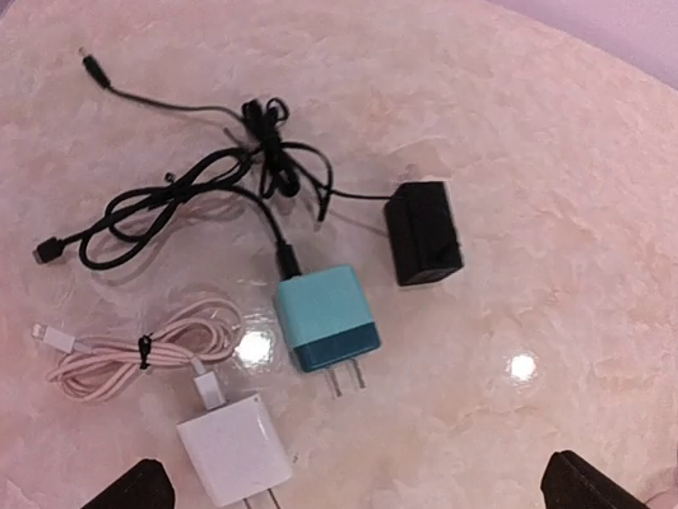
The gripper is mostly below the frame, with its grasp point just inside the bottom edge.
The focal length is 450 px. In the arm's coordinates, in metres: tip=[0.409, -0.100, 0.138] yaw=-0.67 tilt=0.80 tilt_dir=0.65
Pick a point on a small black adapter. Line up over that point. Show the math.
Small black adapter: at (423, 241)
Spot straight below the gripper: (291, 442)
Offset right in the image ≈ 0.061 m
Offset up in the image ≈ 0.098 m
Image right, in the arm's axes = (cos(yaw), sin(yaw)) = (cos(-0.67), sin(-0.67)) = (0.784, -0.621)
Image up, in the arm's axes = (-sin(yaw), cos(yaw)) = (0.621, 0.784)
Move = offset right × image right + offset up × image up = 0.061 × (0.784, -0.621) + 0.098 × (0.621, 0.784) = (0.109, 0.039) m
New position = tip + move = (0.409, -0.100) + (0.109, 0.039) = (0.518, -0.061) m
Distance to move = √(0.109² + 0.039²) = 0.116 m
Already lined up (within 0.02 m)? 0.116 ≥ 0.02, so no
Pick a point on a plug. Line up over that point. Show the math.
Plug: at (321, 306)
Spot straight below the gripper: (291, 442)
Offset right in the image ≈ 0.011 m
Offset up in the image ≈ 0.065 m
Image right, in the arm's axes = (cos(yaw), sin(yaw)) = (cos(-0.67), sin(-0.67)) = (0.784, -0.621)
Image up, in the arm's axes = (-sin(yaw), cos(yaw)) = (0.621, 0.784)
Move = offset right × image right + offset up × image up = 0.011 × (0.784, -0.621) + 0.065 × (0.621, 0.784) = (0.049, 0.044) m
New position = tip + move = (0.409, -0.100) + (0.049, 0.044) = (0.458, -0.056) m
Distance to move = √(0.049² + 0.044²) = 0.066 m
Already lined up (within 0.02 m)? 0.066 ≥ 0.02, so no
